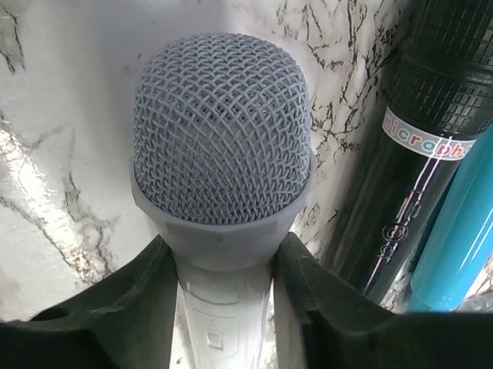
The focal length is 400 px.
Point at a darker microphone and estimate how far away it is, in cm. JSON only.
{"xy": [473, 42], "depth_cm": 12.8}
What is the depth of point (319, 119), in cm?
17.0
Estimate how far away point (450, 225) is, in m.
0.217
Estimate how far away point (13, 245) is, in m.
0.153
